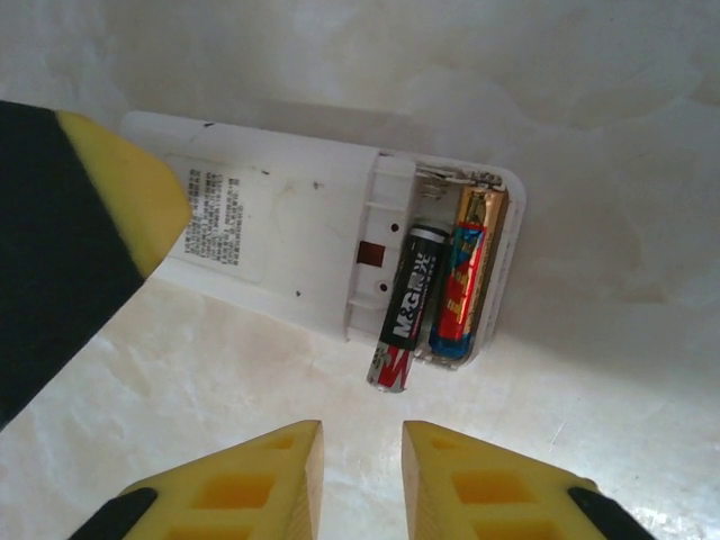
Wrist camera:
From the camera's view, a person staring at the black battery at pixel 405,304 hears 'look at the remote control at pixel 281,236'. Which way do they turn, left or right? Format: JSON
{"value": "left"}
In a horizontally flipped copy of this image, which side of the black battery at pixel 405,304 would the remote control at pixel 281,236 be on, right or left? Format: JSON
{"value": "right"}
